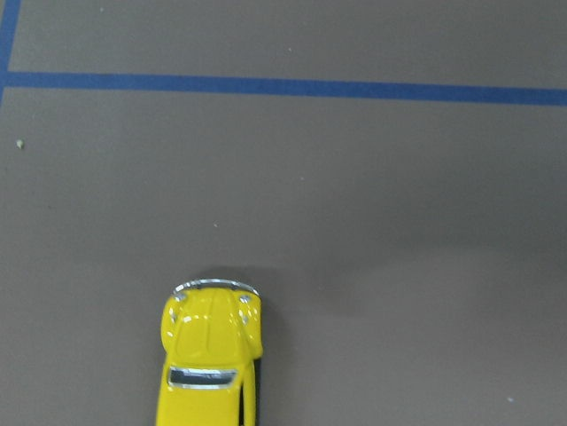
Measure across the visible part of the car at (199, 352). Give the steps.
Actual size: about 4.5 cm
Edges: (165, 351), (261, 356)
Apparent size = sqrt((261 - 165)^2 + (356 - 351)^2) = 96 px
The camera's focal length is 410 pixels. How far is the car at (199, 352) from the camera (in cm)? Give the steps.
Distance from the camera = focal length * actual size / apparent size = 410 * 4.5 / 96 = 19.2 cm
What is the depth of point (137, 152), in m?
0.234
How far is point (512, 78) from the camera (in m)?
0.233
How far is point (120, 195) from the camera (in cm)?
22.9
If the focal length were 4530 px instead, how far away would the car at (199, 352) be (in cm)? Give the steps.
Distance from the camera = focal length * actual size / apparent size = 4530 * 4.5 / 96 = 212.3 cm
